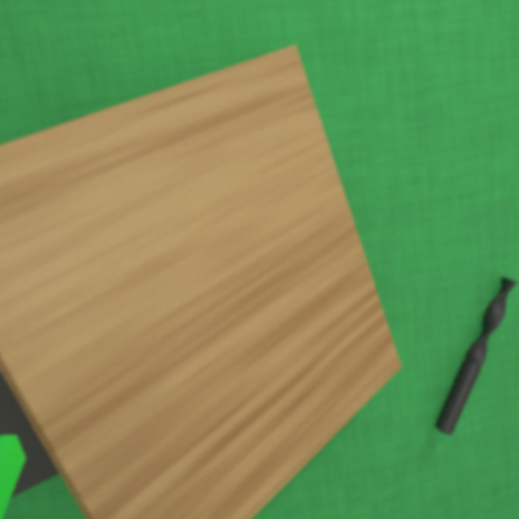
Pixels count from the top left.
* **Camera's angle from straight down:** 20°
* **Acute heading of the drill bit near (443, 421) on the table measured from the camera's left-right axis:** 67°
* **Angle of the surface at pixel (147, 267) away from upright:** 66°
